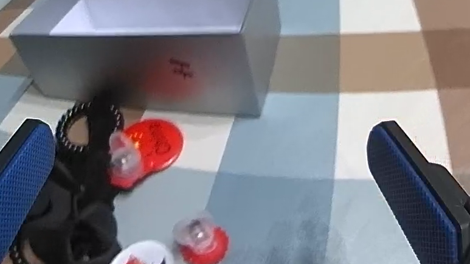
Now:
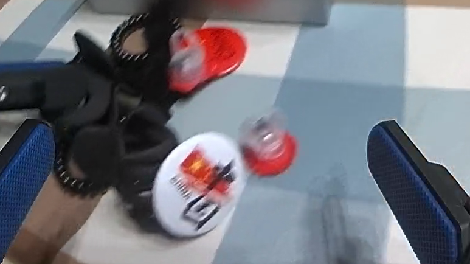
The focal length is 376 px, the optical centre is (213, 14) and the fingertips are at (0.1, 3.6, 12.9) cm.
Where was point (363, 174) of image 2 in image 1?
[293, 261]
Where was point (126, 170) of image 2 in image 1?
out of view
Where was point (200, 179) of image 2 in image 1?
out of view
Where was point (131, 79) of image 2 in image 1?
[75, 172]
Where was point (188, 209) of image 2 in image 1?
out of view
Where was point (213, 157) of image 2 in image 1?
[148, 260]
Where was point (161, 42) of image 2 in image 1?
[102, 137]
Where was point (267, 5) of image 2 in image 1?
[203, 97]
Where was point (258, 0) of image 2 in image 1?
[193, 92]
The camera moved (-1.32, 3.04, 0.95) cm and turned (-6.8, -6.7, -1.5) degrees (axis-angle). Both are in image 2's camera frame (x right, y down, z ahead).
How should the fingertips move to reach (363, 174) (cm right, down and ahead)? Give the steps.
In image 1: (293, 261)
Lens distortion: too large to triangulate
Depth ≈ 13.7 cm
Right of the camera ≈ 6.2 cm
Down from the camera ≈ 6.7 cm
From the fingertips = (right, down, depth) - fingertips = (6.2, 6.7, 13.7) - (0.1, 3.6, 12.9) = (6.1, 3.1, 0.8) cm
Between the fingers? no
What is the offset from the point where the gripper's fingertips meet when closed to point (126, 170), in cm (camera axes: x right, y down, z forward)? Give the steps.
In image 1: out of view, so can't triangulate
Depth ≈ 13.5 cm
Right of the camera ≈ -3.4 cm
Down from the camera ≈ 6.1 cm
From the fingertips = (right, down, depth) - fingertips = (-3.4, 6.1, 13.5) - (0.1, 3.6, 12.9) = (-3.5, 2.5, 0.6) cm
Between the fingers? no
